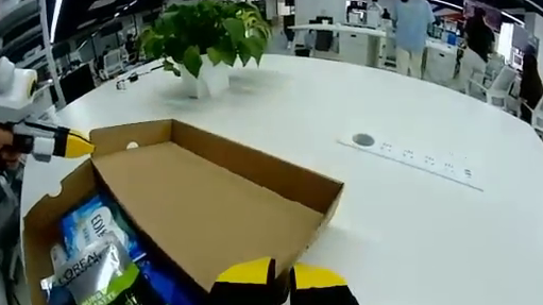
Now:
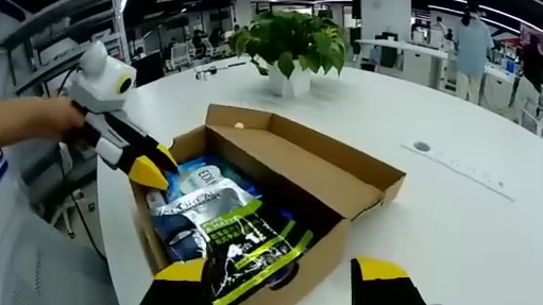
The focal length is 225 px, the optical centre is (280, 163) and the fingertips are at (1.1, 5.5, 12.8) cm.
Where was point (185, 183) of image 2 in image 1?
[80, 234]
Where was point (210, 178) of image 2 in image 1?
[101, 226]
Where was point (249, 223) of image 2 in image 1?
[125, 303]
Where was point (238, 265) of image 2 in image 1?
out of view
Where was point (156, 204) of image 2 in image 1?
[58, 263]
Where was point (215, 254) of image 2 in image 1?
out of view
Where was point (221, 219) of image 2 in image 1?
[99, 296]
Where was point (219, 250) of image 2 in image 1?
out of view
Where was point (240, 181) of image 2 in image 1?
[127, 230]
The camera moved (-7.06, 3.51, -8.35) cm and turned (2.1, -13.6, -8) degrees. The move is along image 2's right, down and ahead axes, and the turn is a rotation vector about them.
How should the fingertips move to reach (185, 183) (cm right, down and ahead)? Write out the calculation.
In image 1: (80, 234)
Lens distortion: too large to triangulate
Depth ≈ 32.9 cm
Right of the camera ≈ -14.9 cm
Down from the camera ≈ 3.2 cm
Offset = (right, down, depth) - fingertips = (-14.9, 3.2, 32.9) - (1.1, 5.5, 12.8) = (-16.0, -2.3, 20.1) cm
Between the fingers? no
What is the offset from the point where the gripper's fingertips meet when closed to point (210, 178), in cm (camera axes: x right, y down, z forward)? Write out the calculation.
In image 1: (101, 226)
Lens distortion: too large to triangulate
Depth ≈ 33.1 cm
Right of the camera ≈ -10.7 cm
Down from the camera ≈ 2.3 cm
Offset = (right, down, depth) - fingertips = (-10.7, 2.3, 33.1) - (1.1, 5.5, 12.8) = (-11.8, -3.2, 20.3) cm
Between the fingers? no
